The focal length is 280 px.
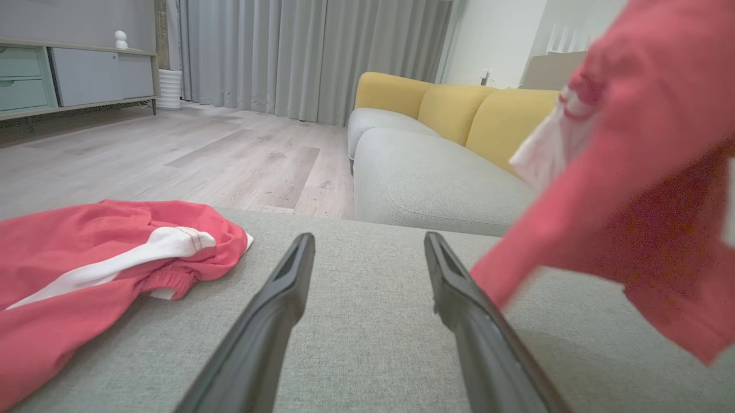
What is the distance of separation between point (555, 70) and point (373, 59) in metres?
2.377

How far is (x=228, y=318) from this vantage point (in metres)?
0.213

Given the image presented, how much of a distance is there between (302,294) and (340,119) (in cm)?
372.4

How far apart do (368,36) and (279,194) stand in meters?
2.779

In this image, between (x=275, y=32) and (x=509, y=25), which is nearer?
(x=509, y=25)

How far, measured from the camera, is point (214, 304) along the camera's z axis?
22.4 cm

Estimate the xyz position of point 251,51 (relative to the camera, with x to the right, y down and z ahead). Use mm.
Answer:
(-1332, -1928, 3161)

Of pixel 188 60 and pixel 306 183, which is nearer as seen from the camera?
pixel 306 183

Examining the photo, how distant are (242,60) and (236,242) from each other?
3712 millimetres

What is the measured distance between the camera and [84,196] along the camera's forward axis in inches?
40.44

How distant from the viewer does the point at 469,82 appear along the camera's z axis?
7.959ft

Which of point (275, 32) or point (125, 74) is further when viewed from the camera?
point (275, 32)

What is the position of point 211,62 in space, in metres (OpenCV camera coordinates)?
(-1.793, -1.810, 3.146)

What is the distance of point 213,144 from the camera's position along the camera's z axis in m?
1.912

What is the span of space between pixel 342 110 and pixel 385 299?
359.0 cm

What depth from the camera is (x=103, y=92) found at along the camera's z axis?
5.911 ft

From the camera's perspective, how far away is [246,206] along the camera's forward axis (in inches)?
46.62

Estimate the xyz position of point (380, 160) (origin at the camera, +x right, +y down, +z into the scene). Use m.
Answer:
(0.043, -0.194, 0.928)

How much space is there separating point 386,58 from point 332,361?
373.5cm

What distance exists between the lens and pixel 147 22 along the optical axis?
2.430 metres

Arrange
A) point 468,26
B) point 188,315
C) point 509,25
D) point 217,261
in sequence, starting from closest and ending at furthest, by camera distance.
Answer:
point 188,315
point 217,261
point 509,25
point 468,26

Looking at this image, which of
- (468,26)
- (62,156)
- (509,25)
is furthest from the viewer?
(468,26)

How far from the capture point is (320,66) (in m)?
3.277
